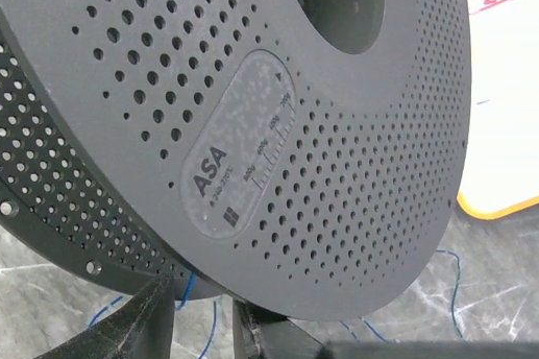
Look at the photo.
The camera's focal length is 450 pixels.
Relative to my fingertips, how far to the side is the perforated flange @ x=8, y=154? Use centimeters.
left 5.1 cm
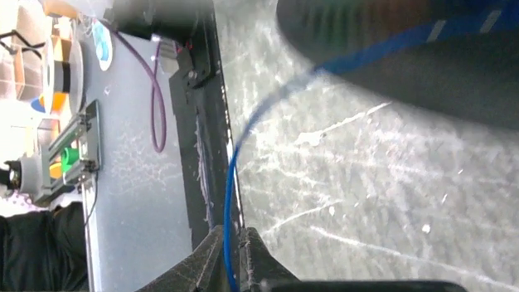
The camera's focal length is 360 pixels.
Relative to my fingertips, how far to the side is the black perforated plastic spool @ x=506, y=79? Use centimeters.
right 19.4 cm
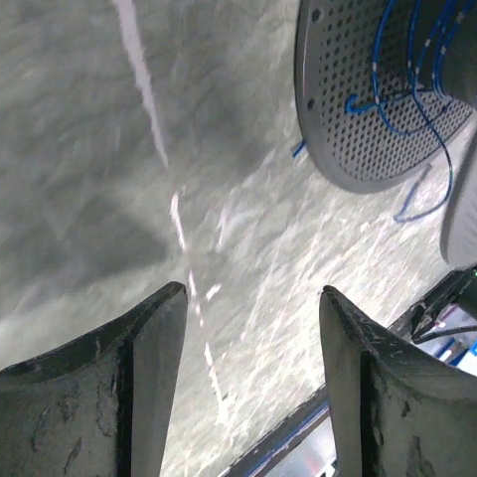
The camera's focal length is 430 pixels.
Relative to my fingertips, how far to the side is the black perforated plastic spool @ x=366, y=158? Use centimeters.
right 5.2 cm
